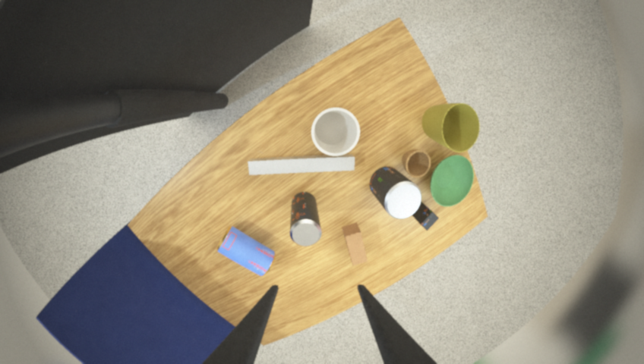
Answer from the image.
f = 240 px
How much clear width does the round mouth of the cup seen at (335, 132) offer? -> 7.6 centimetres
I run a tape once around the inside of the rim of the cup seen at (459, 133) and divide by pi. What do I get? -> 9.2 centimetres
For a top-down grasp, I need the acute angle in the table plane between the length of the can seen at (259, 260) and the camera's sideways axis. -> 37°
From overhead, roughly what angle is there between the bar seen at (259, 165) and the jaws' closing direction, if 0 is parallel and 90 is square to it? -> 1°
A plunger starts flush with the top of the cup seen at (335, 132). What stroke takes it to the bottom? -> 6.1 centimetres
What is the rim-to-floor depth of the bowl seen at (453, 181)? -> 3.4 centimetres
